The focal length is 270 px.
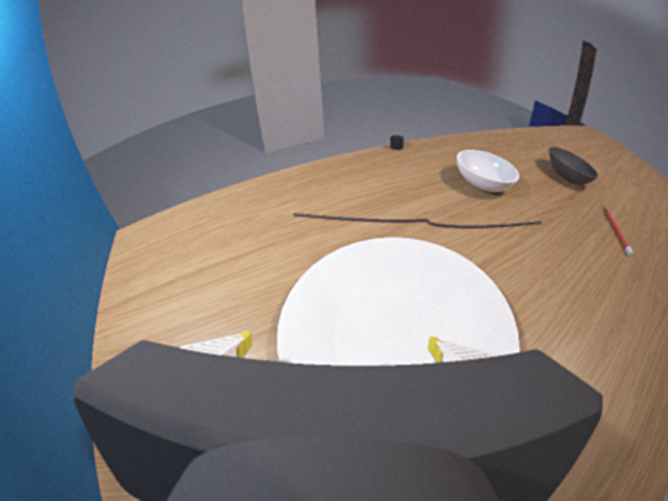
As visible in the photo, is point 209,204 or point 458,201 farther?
point 209,204

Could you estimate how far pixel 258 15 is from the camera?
120.1cm

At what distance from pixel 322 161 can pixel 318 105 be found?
1729mm

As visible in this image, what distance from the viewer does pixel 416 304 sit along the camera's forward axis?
0.672 ft

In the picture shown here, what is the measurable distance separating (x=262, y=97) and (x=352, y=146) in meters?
0.760

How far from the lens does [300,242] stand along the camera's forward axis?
26.9 cm

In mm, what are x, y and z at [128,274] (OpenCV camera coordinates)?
(-239, 28, 247)

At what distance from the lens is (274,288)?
0.750 ft

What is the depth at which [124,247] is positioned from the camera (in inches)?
11.10

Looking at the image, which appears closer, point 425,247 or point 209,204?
point 425,247

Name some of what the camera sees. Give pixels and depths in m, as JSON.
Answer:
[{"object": "pen", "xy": [617, 232], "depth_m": 0.247}, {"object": "cap", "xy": [397, 142], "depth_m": 0.407}, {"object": "bowl", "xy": [487, 168], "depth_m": 0.353}, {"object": "plate", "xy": [392, 307], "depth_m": 0.205}]

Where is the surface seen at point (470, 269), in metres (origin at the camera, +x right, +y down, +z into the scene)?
(0.119, 0.017, 0.214)

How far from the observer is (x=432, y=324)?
19.1cm

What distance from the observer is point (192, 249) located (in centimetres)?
27.0

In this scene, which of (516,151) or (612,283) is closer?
(612,283)

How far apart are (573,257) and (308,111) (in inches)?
77.76

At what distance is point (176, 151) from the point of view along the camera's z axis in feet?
7.312

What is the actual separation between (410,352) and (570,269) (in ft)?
0.731
